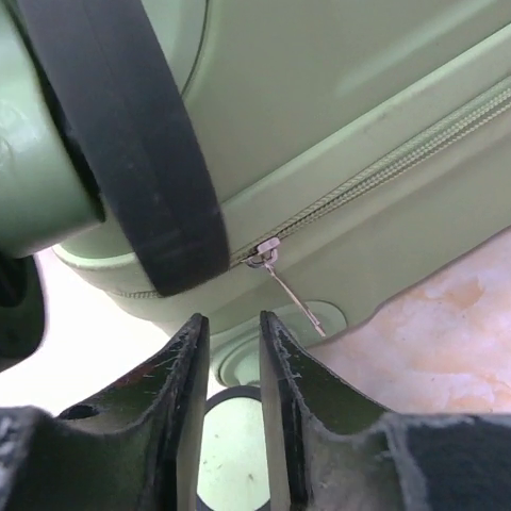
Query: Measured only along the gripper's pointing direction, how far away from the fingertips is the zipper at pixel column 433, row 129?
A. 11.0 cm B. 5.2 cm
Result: B
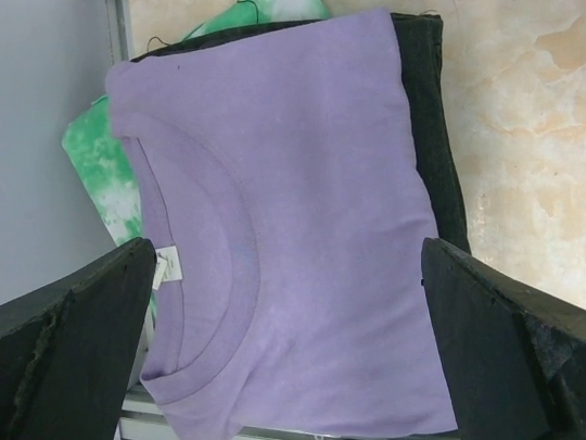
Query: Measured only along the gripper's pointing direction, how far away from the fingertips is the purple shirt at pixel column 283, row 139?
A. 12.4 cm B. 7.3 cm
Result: A
